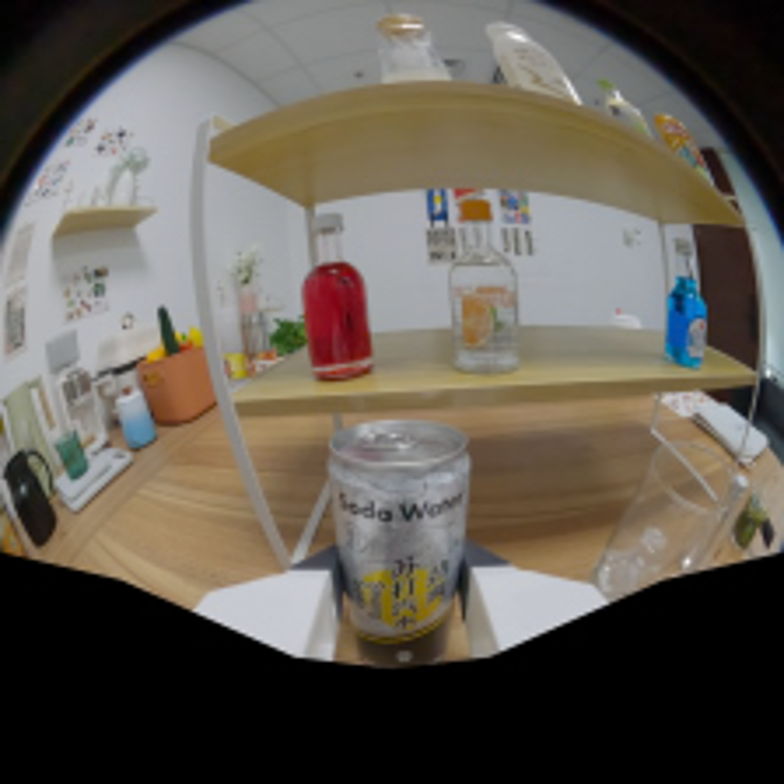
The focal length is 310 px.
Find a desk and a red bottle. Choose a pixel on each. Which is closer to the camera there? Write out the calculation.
Desk: at (176, 509), depth ≈ 28.9 cm
Red bottle: at (337, 320), depth ≈ 16.4 cm
Depths: 16.4 < 28.9
Closer: red bottle
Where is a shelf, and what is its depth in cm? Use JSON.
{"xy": [526, 365], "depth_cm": 17.1}
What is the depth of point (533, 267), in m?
1.72
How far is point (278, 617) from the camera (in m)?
0.06
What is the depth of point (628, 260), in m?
1.57
